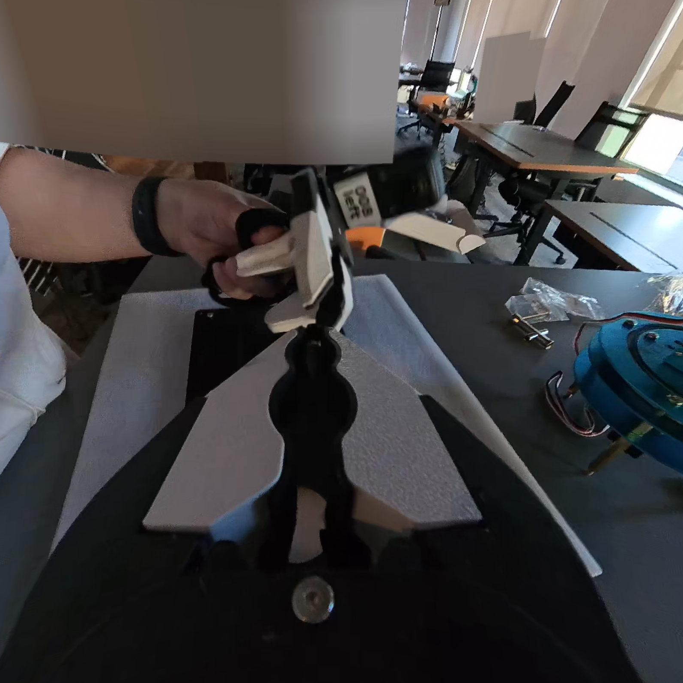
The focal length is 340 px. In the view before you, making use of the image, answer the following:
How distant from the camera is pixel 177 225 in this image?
27.9cm

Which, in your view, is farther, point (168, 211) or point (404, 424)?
point (168, 211)

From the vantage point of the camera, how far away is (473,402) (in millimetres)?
277

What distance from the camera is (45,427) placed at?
0.717 ft

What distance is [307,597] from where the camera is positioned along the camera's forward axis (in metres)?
0.050

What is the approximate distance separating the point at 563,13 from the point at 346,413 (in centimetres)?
703.0

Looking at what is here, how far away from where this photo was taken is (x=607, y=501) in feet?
0.748

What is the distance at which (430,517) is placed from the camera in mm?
65

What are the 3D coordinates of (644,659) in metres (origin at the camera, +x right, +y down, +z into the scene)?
(0.143, 0.152, 0.166)

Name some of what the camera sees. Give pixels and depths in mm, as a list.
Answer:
- dark table [627, 551]: 204 mm
- white foam sheet [397, 317]: 356 mm
- dark desk [572, 509]: 221 mm

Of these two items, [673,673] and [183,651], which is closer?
[183,651]

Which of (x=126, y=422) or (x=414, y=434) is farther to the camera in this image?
(x=126, y=422)

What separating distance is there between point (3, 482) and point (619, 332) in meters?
0.399

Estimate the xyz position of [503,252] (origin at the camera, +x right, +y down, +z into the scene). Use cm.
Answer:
(130.7, -71.1, 296.1)

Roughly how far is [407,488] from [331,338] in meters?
0.063

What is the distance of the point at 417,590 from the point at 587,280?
0.513 metres

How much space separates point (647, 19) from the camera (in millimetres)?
3730

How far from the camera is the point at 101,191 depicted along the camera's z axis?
11.52 inches
